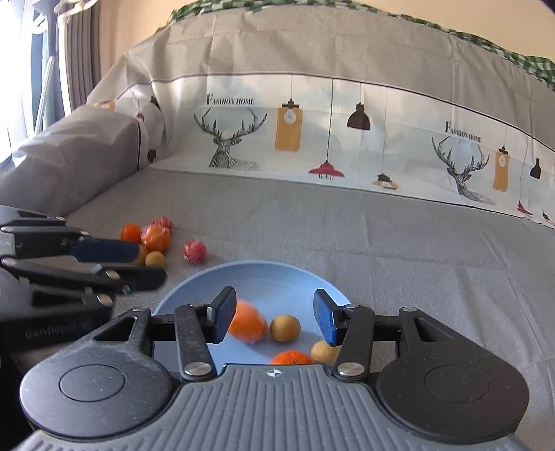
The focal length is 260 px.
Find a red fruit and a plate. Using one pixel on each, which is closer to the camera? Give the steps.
Red fruit: at (193, 249), depth ≈ 31.3 cm
Plate: at (278, 288), depth ≈ 28.2 cm
Compare the depths: 28.2 < 31.3
Closer: plate
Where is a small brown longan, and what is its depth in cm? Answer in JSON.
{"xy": [286, 326], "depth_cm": 22.4}
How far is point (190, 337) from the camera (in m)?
0.072
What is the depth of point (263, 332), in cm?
22.4
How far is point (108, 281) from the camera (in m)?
0.118
